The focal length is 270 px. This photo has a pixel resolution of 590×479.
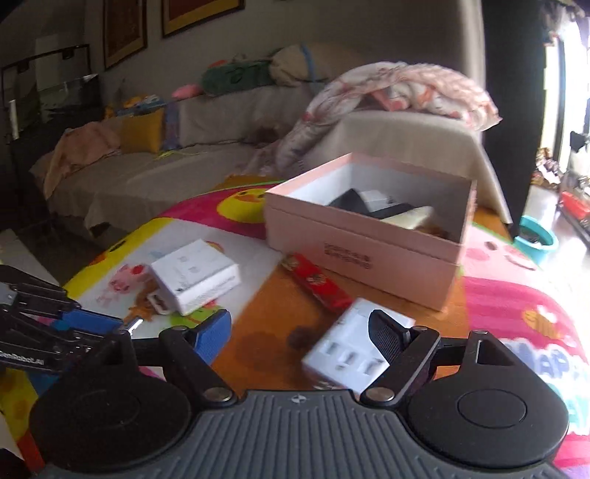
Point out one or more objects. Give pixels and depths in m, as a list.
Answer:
- open pink box (369, 254): 0.232 m
- white multi-port charger (350, 354): 0.168 m
- red flat packet (317, 286): 0.238 m

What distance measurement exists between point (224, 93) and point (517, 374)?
139.1 cm

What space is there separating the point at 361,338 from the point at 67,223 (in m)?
1.865

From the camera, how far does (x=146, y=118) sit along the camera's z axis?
129.8cm

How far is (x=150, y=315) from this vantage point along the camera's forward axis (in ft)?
0.735

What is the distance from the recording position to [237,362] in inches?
7.34

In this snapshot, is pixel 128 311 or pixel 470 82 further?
pixel 470 82

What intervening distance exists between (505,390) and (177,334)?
0.102 m

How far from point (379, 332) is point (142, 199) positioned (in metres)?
0.902

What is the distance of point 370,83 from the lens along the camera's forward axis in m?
0.420

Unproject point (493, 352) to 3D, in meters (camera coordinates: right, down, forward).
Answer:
(0.064, 0.034, 0.069)

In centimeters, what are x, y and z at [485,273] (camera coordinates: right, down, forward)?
(20.1, 2.7, 24.7)

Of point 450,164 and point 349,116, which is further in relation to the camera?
point 349,116

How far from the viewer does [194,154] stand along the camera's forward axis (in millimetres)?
1008

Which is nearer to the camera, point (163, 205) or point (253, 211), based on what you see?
point (253, 211)

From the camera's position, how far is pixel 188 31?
47.73 inches

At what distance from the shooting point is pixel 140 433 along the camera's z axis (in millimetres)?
37

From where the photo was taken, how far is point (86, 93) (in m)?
1.605
